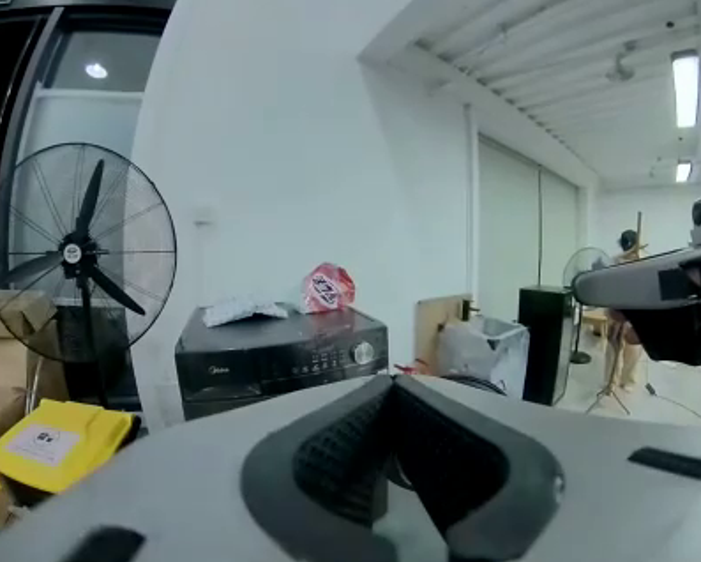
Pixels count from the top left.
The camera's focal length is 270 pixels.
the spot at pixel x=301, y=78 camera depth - 130.9 centimetres
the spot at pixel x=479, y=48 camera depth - 141.6 centimetres
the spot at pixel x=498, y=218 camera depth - 248.2 centimetres
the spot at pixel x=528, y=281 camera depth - 292.5 centimetres
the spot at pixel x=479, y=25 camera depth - 119.3 centimetres
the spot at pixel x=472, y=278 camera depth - 210.3 centimetres
